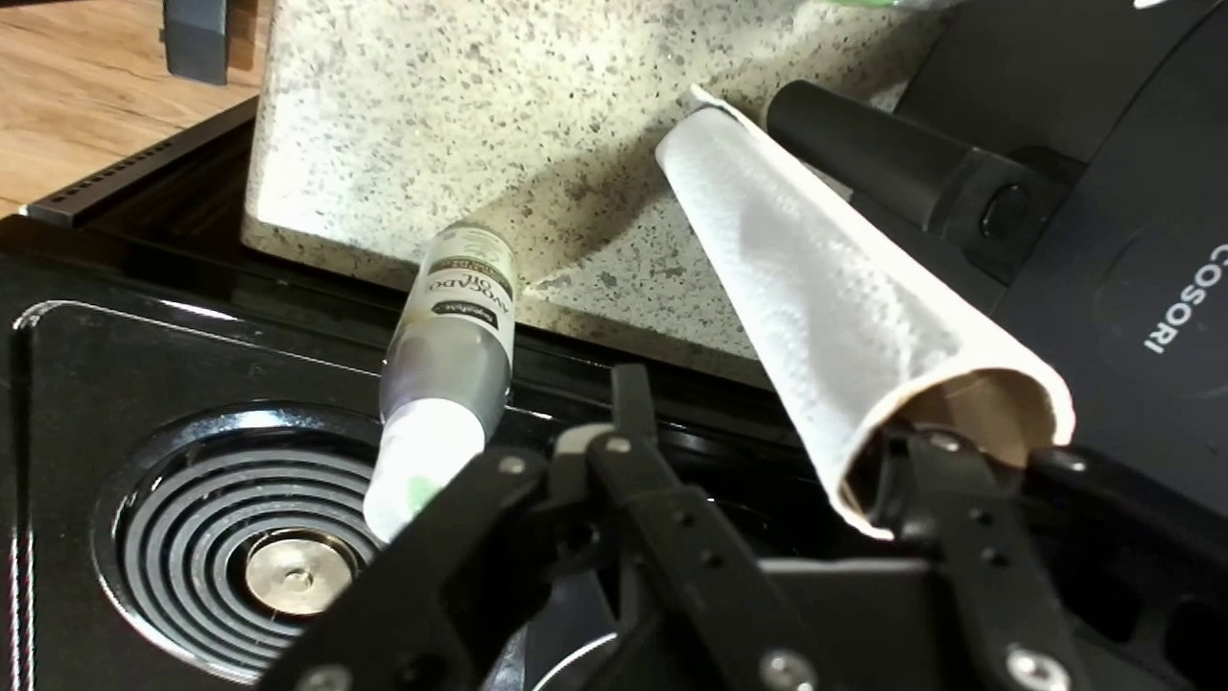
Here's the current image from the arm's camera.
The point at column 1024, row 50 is 3.5 in above the counter.
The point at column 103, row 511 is 2.2 in above the counter.
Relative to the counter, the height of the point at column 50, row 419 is 2.2 in.
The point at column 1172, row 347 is 8.9 in above the counter.
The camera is 15.4 in above the counter.
